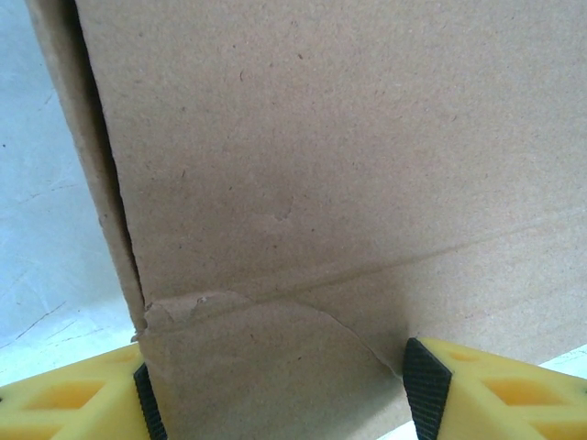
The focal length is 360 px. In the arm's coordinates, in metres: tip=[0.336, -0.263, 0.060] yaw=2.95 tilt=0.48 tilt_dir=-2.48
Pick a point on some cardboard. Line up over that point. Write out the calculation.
Cardboard: pixel (349, 178)
Spot straight below the gripper: (291, 357)
Error right in the picture ≈ 0.008 m
Error up in the picture ≈ 0.046 m
Picture right, in the arm's axes = (cos(yaw), sin(yaw)) = (cos(2.95), sin(2.95)) = (-0.982, 0.190)
Picture up, in the arm's axes = (-sin(yaw), cos(yaw)) = (-0.190, -0.982)
Move = error right × picture right + error up × picture up = 0.008 × (-0.982, 0.190) + 0.046 × (-0.190, -0.982) = (-0.017, -0.044) m
Goal = tip + move = (0.336, -0.263) + (-0.017, -0.044) = (0.319, -0.307) m
Length of the move = √((-0.017)² + (-0.044)²) = 0.047 m
Lined up to begin with (within 0.02 m)? 0.047 ≥ 0.02, so no
